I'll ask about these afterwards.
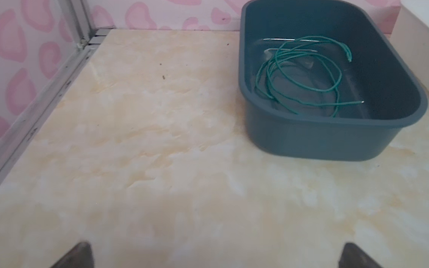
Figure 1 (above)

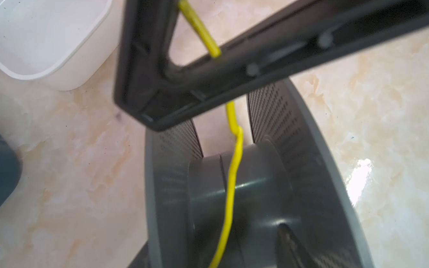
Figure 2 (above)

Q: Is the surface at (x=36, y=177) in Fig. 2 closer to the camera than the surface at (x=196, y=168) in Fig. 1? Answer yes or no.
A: no
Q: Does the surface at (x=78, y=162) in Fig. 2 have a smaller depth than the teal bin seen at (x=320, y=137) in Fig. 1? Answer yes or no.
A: no
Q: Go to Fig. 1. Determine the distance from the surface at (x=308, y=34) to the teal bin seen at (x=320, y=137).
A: 22.7 centimetres
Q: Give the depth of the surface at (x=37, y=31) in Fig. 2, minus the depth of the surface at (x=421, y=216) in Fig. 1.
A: 11.8 centimetres
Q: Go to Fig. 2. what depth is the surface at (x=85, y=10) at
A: 34.0 centimetres
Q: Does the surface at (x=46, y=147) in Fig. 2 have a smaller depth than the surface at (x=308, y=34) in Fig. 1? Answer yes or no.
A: yes
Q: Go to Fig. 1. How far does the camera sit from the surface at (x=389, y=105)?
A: 25.9 centimetres
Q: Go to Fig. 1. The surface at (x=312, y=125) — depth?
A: 20.9 centimetres
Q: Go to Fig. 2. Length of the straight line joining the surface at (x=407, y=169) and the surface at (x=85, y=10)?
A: 49.8 centimetres
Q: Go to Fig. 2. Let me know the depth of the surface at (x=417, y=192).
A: 24.7 centimetres
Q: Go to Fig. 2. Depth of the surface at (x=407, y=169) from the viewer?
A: 25.2 centimetres
